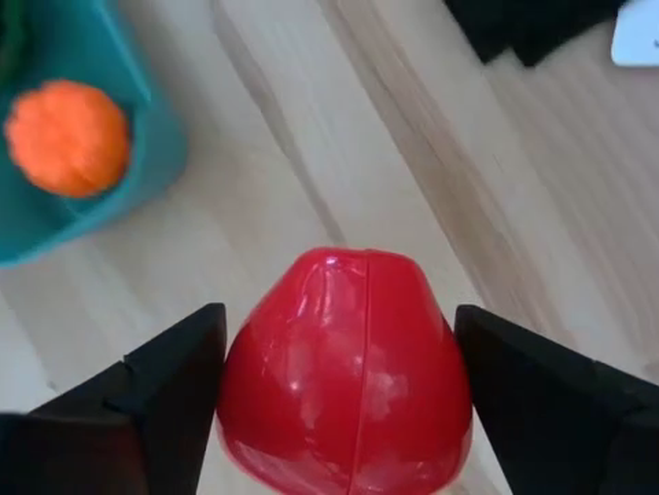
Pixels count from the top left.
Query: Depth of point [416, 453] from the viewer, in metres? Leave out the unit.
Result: 0.078
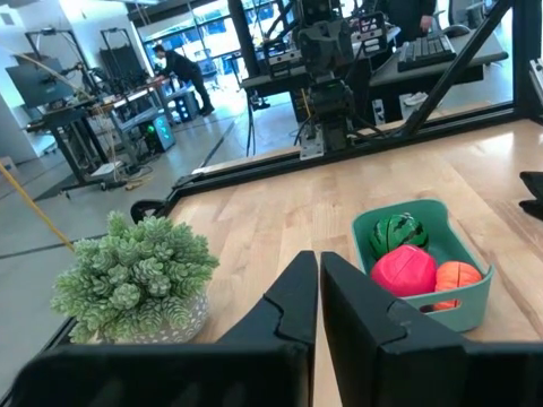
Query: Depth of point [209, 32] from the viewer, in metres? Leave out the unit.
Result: 4.527
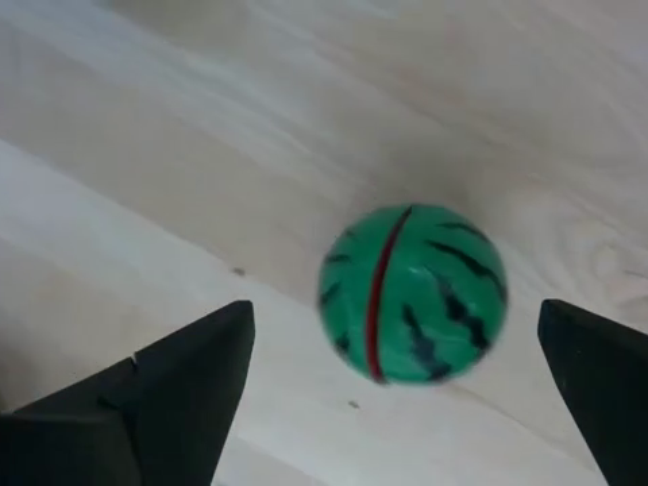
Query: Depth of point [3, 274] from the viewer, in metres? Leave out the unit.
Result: 0.217
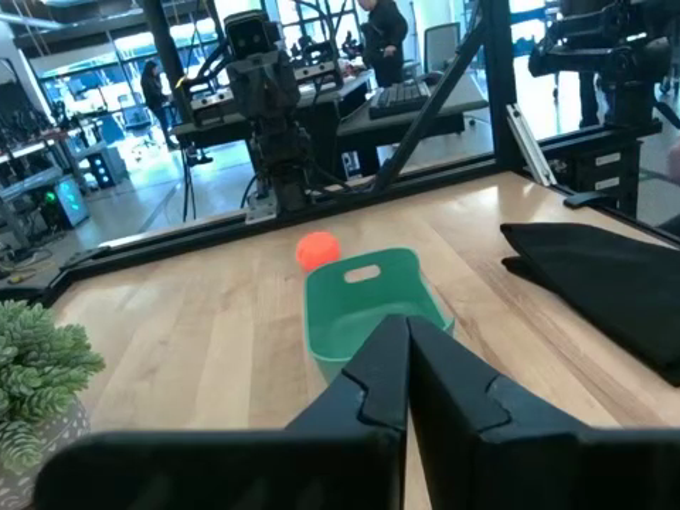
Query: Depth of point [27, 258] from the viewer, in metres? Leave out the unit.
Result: 3.521
